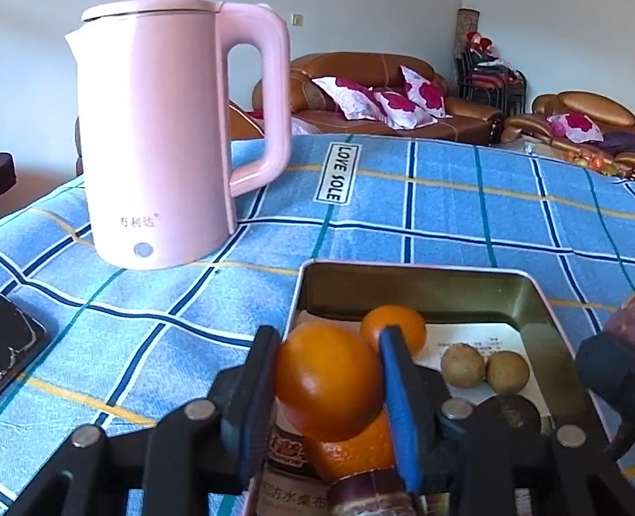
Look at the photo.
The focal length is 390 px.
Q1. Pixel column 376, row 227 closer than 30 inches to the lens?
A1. Yes.

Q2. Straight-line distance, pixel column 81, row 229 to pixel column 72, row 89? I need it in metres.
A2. Around 1.883 metres.

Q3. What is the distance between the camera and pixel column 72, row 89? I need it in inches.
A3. Around 63.3 inches.

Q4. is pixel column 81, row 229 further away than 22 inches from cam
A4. No.

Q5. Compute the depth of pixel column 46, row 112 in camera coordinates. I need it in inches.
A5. Around 61.2 inches.

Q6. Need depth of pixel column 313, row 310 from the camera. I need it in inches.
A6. Around 10.0 inches.

